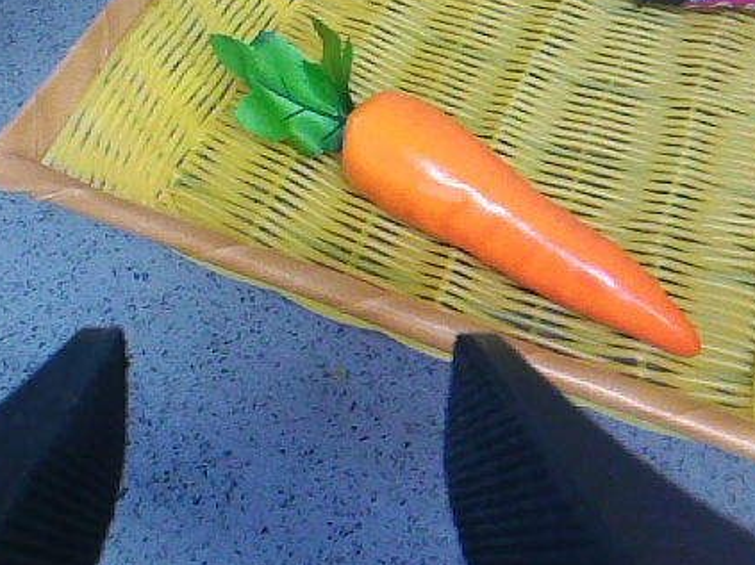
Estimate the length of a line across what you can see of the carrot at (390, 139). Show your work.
Physical size: about 19.0 cm
Edge pixels: (218, 35), (686, 317)
Size in the image = sqrt((686 - 218)^2 + (317 - 35)^2) = 546 px
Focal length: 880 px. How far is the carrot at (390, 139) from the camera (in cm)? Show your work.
Distance = focal length * physical size / size in the image = 880 * 19.0 / 546 = 30.6 cm
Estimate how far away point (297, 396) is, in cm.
30.2
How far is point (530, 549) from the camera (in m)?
0.09
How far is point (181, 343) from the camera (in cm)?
31.5
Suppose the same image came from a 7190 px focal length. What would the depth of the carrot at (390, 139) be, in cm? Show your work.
Distance = focal length * physical size / size in the image = 7190 * 19.0 / 546 = 250.2 cm
